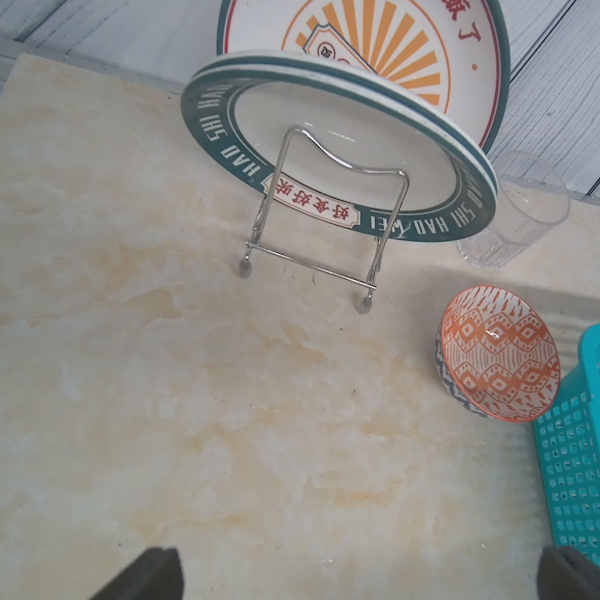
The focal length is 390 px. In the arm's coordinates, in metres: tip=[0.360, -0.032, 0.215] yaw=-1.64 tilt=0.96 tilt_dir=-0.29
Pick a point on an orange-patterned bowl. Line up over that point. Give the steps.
Orange-patterned bowl: at (495, 347)
Spot straight below the gripper: (258, 543)
Error right in the picture: about 0.206 m
Error up in the picture: about 0.158 m
Picture right, in the arm's axes = (cos(yaw), sin(yaw)) = (cos(-1.64), sin(-1.64)) = (-0.069, -0.998)
Picture up, in the arm's axes = (-sin(yaw), cos(yaw)) = (0.998, -0.069)
Move = error right * picture right + error up * picture up = 0.206 * (-0.069, -0.998) + 0.158 * (0.998, -0.069) = (0.143, -0.216) m
Target = tip + move = (0.360, -0.032) + (0.143, -0.216) = (0.503, -0.248) m
Distance to move = sqrt(0.143^2 + (-0.216)^2) = 0.259 m
Lined up before the move (within 0.02 m)? 0.259 >= 0.02, so no
